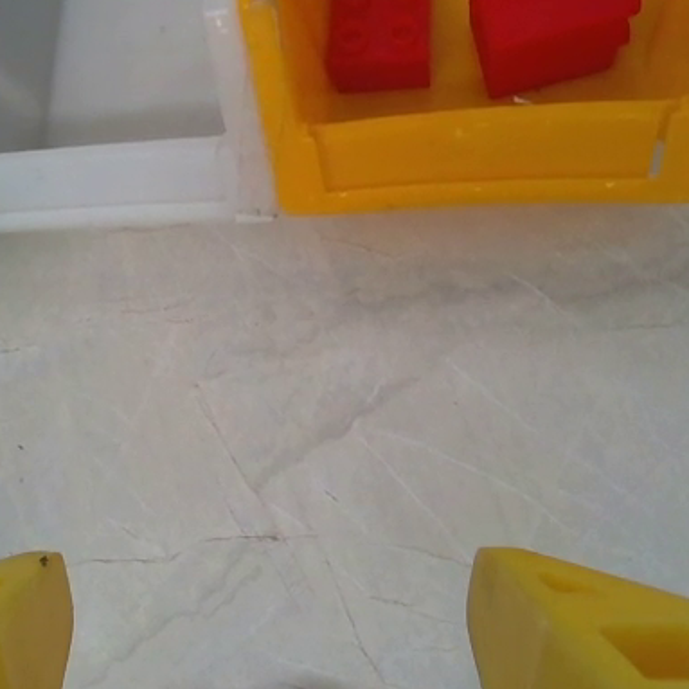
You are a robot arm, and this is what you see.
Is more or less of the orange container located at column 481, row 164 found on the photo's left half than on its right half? Less.
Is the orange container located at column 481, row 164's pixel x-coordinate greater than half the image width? Yes.
